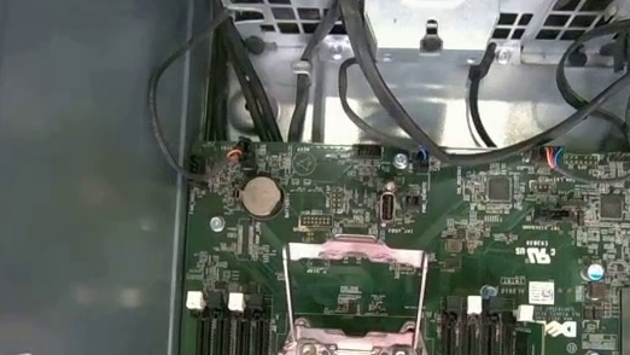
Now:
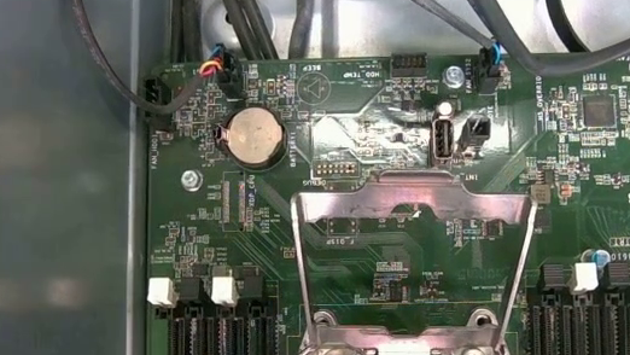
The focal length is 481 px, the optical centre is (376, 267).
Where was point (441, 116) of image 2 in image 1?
[387, 191]
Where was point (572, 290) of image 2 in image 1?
[467, 313]
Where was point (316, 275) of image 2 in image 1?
[299, 293]
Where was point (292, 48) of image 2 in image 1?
[291, 131]
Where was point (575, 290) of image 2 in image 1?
[467, 313]
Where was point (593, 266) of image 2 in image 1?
[479, 298]
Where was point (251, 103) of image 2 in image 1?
[260, 172]
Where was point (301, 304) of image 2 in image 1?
[287, 313]
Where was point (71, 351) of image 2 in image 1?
[139, 337]
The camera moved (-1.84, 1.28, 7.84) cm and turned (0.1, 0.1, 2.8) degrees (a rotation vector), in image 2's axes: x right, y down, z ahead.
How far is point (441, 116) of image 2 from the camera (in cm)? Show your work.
In image 1: (387, 191)
Lens distortion: small
Without the rotation = (387, 191) rotated by (-0.1, -0.1, -2.8) degrees = (382, 191)
Shift in y = 191 - 116 = 75 px
Pixels from centre = 191 - 267 = -76 px
Depth = (focal length × move down - pixels from centre × move ahead) / shift = (481 × 1.28 - (-76) × 7.84) / 75 = (615.68 - (-595.84)) / 75 = 1211.52 / 75 = 16.2 cm
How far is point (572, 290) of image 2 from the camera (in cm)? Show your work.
In image 1: (467, 313)
Lens distortion: small
Without the rotation = (467, 313) rotated by (-0.1, -0.1, -2.8) degrees = (468, 309)
Shift in x = 468 - 572 = -104 px
Pixels from centre = 468 - 376 = 92 px
Depth = (focal length × move right - pixels from centre × move ahead) / shift = (481 × (-1.84) - 92 × 7.84) / (-104) = (-885.04 - 721.28) / (-104) = -1606.32 / (-104) = 15.4 cm
